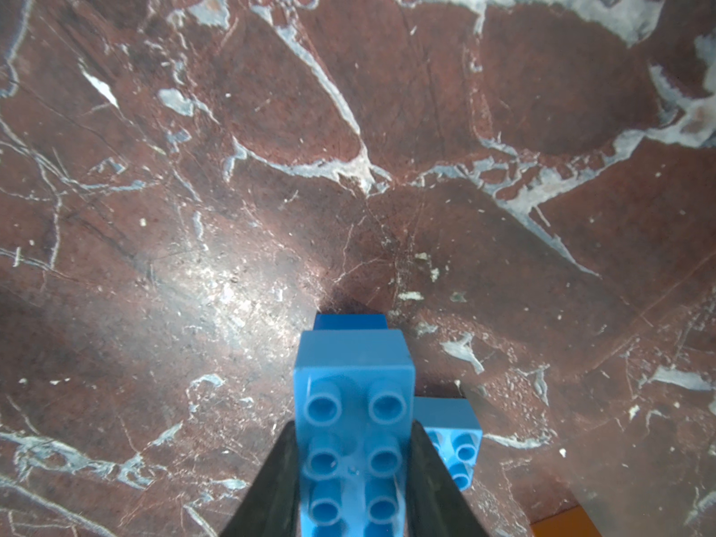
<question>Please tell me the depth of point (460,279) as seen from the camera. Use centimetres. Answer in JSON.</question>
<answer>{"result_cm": 13.6}</answer>
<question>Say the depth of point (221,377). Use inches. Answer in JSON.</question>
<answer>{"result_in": 5.8}</answer>
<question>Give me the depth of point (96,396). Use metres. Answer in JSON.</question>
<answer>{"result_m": 0.148}</answer>
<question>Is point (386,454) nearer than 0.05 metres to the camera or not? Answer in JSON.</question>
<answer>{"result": false}</answer>
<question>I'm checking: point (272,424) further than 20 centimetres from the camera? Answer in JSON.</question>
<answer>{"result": false}</answer>
